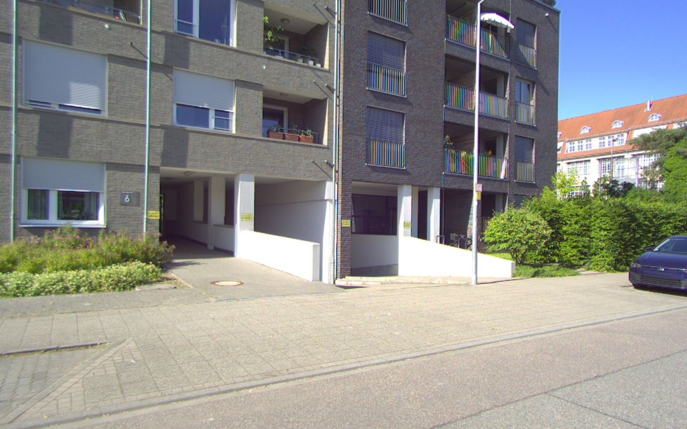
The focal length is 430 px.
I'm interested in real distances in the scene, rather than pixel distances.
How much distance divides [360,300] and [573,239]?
483 inches

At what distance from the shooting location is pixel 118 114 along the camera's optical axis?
12622 mm

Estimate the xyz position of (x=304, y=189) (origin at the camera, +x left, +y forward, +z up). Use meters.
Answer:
(1.62, 17.83, 1.01)

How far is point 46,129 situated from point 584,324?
1357cm

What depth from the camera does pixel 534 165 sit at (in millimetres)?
23420

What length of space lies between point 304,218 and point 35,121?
387 inches

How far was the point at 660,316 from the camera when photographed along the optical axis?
798cm

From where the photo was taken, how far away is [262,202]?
21.9 m

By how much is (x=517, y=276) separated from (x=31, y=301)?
39.1ft

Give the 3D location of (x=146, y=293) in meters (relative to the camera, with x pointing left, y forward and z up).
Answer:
(3.75, 7.95, -1.44)

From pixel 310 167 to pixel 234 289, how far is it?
8.21m

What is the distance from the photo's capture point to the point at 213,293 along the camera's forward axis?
8.36 metres

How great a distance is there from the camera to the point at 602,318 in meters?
7.80

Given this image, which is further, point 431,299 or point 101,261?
point 101,261

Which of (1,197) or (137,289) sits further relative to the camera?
(1,197)

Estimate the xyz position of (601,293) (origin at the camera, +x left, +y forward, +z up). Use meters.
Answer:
(-6.08, 10.32, -1.79)

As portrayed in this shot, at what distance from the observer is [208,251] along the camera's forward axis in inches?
601

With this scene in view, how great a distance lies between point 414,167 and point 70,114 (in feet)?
42.0

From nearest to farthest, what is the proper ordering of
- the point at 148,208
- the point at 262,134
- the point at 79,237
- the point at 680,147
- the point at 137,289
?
the point at 137,289 → the point at 79,237 → the point at 148,208 → the point at 262,134 → the point at 680,147

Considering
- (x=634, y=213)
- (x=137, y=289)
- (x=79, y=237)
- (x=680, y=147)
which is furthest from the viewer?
(x=680, y=147)

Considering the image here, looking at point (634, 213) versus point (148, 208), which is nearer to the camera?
point (148, 208)

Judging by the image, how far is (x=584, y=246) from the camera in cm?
1642

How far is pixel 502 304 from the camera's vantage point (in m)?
8.34
